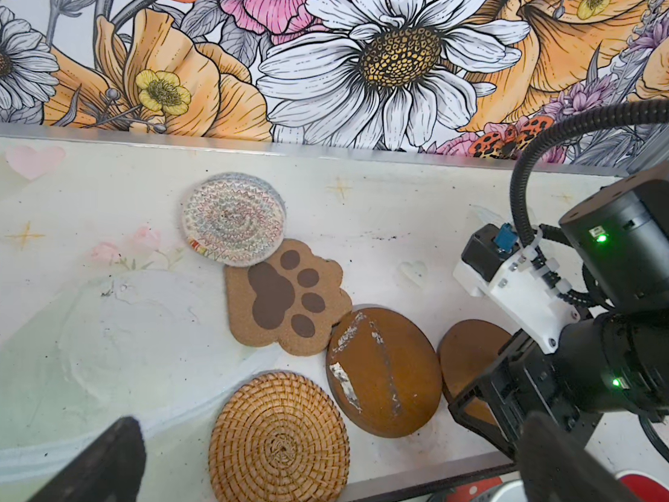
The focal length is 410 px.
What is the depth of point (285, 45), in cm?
47.0
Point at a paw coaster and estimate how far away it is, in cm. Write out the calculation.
Pixel: (290, 302)
Opposite edges: (228, 303), (345, 293)
Apparent span = √((345 - 228)² + (303 - 293)²) = 117 px
Physical span ≈ 11.6 cm
Depth = focal length · physical span / apparent span = 410 · 11.6 / 117 = 40.6 cm
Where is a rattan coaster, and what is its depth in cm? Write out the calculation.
Pixel: (278, 450)
Opposite edges: (208, 462), (345, 428)
Apparent span = √((345 - 208)² + (462 - 428)²) = 141 px
Physical span ≈ 10.7 cm
Depth = focal length · physical span / apparent span = 410 · 10.7 / 141 = 31.1 cm
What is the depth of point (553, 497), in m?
0.086
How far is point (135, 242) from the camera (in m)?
0.398
